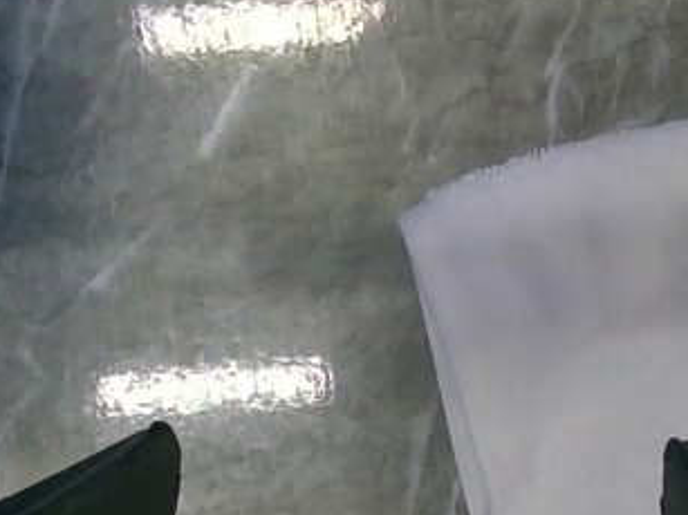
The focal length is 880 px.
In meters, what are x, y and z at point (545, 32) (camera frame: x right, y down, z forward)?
(0.047, -0.052, 0.206)

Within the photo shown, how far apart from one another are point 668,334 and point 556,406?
1.35 inches

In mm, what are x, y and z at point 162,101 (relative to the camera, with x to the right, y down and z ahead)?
(-42, -36, 216)

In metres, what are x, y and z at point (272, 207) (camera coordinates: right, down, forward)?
(-0.017, -0.012, 0.219)

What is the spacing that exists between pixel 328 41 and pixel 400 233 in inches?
1.88

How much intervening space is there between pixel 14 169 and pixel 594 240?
14.1 centimetres

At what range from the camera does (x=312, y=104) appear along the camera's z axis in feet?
0.701

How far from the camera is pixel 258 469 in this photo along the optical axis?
234mm

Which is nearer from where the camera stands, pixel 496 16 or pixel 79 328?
pixel 496 16

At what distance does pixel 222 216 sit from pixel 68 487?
11.1 centimetres

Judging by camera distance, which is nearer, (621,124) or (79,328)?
(621,124)

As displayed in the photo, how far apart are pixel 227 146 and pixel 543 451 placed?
0.111 m

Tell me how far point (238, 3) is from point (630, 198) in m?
0.102

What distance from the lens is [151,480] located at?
139mm

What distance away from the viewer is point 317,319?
0.224 m

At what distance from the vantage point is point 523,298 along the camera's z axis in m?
0.218

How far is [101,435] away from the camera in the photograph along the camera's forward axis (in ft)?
0.773

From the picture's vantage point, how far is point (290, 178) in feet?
0.714

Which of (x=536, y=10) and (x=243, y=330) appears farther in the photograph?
(x=243, y=330)

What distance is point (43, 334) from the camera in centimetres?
23.1

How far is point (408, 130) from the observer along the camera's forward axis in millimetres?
213
